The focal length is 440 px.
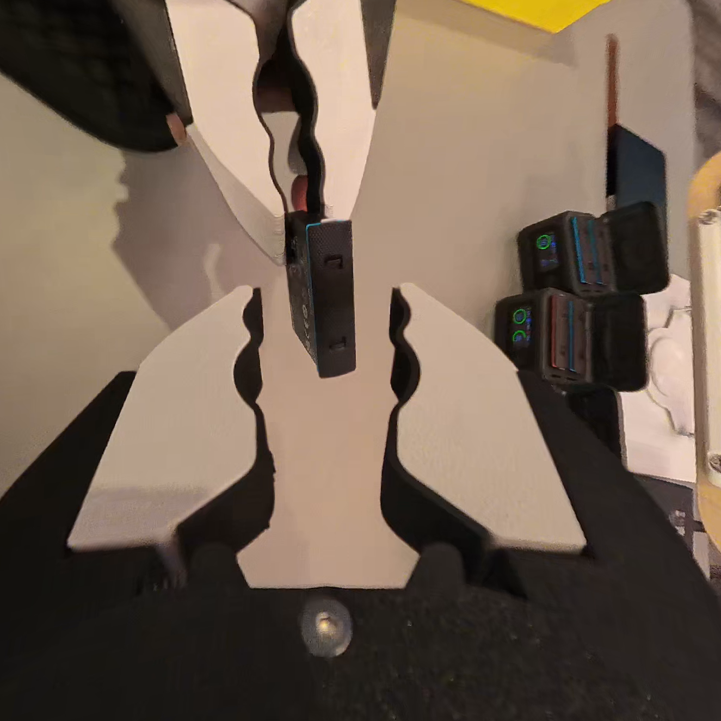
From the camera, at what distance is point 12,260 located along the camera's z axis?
218 millimetres

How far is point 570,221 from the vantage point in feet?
1.214

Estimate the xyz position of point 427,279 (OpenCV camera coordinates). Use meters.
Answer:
(0.054, -0.069, 0.357)

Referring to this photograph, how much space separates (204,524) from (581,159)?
53.5cm

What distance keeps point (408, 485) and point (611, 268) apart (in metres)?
0.397

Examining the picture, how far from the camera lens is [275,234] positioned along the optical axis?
149 millimetres

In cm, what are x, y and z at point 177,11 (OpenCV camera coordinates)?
(-5.7, -11.0, 12.2)

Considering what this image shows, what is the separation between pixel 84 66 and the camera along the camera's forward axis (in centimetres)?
22.1

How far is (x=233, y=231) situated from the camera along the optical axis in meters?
0.278

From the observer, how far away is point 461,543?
6.9cm

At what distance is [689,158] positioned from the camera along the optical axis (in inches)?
22.80

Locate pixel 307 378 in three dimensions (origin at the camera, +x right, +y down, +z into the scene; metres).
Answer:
(-0.038, 0.010, 0.300)

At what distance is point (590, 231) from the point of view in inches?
14.83

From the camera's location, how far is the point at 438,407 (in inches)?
3.40

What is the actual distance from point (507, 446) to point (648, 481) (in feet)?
1.433
